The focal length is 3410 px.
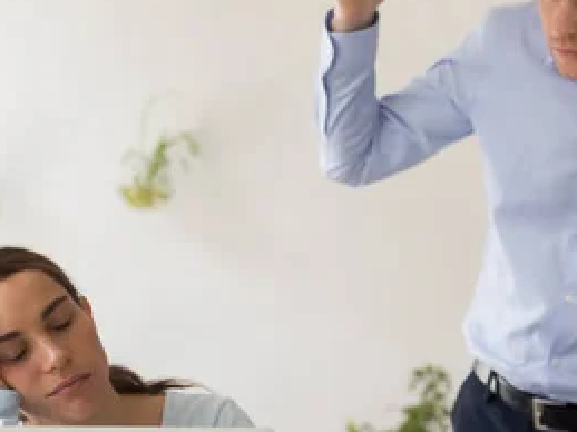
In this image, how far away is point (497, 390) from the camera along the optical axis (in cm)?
413

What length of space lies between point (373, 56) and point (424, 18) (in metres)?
3.19

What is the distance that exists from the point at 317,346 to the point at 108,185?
0.57m

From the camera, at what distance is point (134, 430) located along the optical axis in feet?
8.11

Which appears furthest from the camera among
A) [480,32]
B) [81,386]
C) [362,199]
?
[362,199]

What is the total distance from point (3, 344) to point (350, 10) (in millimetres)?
659

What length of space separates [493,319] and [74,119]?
3.26 metres

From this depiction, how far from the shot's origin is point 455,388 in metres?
7.12

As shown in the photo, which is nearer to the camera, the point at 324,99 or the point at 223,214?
the point at 324,99

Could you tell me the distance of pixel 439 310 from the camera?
285 inches

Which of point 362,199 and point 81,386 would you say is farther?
point 362,199

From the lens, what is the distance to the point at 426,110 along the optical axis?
4327mm

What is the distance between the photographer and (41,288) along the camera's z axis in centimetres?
375

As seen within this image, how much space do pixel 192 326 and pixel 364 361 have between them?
38cm

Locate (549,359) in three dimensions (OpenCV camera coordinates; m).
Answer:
(0.31, 0.17, 4.06)

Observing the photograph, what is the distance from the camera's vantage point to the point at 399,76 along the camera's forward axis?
727cm

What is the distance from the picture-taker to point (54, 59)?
7.39 m

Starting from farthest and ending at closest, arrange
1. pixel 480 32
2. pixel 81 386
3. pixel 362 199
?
pixel 362 199
pixel 480 32
pixel 81 386

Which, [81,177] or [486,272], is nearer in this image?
[486,272]

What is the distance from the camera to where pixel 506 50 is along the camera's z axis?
424cm

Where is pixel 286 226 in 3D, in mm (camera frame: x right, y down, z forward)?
(-5, 21, 7293)

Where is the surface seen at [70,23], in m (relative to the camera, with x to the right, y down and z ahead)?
(-0.47, -0.42, 7.39)

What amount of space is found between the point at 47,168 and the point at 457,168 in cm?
89
